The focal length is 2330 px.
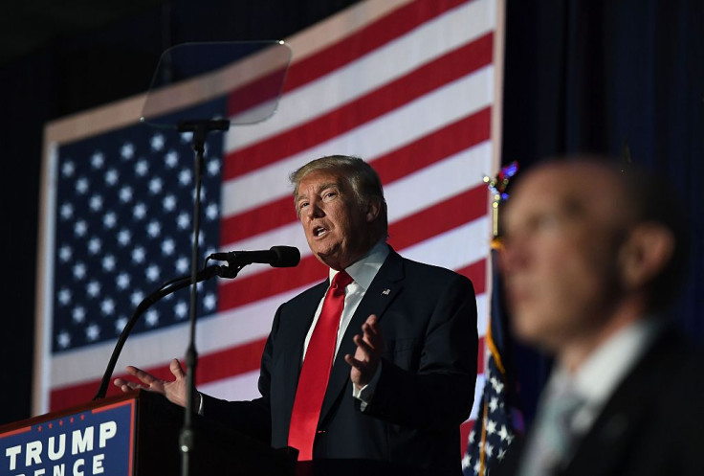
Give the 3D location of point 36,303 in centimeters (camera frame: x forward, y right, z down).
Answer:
(1495, -202, 42)

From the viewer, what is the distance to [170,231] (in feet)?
46.2

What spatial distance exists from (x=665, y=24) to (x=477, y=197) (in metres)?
1.50

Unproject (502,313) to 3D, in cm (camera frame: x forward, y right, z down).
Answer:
(951, 61, 31)

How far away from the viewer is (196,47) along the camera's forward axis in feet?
24.4

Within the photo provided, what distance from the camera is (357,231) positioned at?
22.1 feet

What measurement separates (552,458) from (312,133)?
1035 cm

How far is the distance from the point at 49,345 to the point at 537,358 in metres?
5.37

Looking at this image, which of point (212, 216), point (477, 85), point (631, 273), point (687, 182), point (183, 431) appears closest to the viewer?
point (631, 273)

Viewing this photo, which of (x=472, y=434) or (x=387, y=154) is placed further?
(x=387, y=154)

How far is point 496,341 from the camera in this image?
9.44 m

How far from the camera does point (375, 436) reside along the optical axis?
5867mm

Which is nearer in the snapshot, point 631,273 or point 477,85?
point 631,273

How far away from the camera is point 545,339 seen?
8.63 ft

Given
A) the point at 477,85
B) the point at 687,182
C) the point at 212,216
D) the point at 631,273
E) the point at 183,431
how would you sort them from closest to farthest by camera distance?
the point at 631,273 < the point at 183,431 < the point at 687,182 < the point at 477,85 < the point at 212,216

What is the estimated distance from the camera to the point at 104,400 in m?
5.48

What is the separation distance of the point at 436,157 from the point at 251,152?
230cm

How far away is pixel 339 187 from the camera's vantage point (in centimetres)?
690

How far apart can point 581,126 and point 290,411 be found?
4152 mm

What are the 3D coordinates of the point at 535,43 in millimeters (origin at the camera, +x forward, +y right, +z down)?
(10914, 858, -909)

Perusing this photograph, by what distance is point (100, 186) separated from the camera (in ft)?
48.3

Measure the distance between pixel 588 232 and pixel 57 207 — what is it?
495 inches

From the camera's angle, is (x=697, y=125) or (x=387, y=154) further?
(x=387, y=154)
